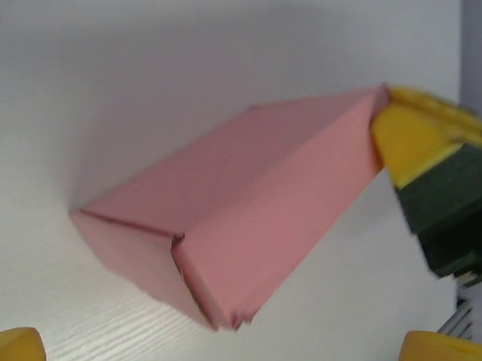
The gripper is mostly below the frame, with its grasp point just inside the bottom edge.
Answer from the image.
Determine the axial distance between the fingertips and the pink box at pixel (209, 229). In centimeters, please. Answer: 3.5cm.
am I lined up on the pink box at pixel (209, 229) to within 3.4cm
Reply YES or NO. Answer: YES.
